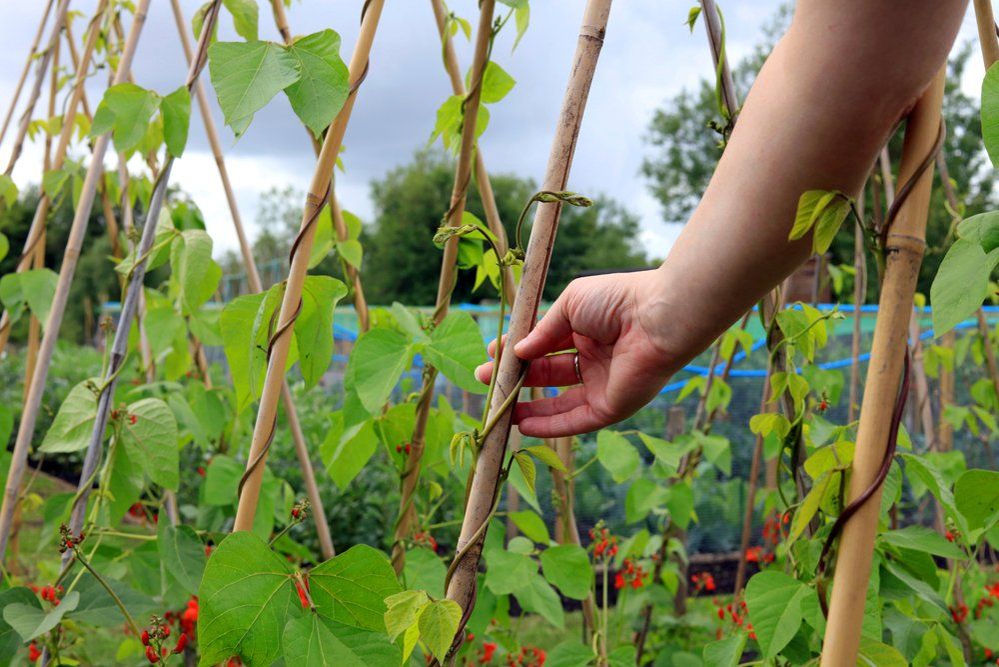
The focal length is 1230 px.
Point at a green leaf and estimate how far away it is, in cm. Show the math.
Pixel: (250, 341)
Endpoints: (240, 411), (254, 294)
Apparent size = √((254 − 240)² + (411 − 294)²) = 118 px
Physical size ≈ 10.0 cm
Depth = focal length × physical size / apparent size = 1230 × 10.0 / 118 = 104.2 cm
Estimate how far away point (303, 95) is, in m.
0.91
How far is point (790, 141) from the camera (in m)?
0.76
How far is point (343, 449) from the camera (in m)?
1.23
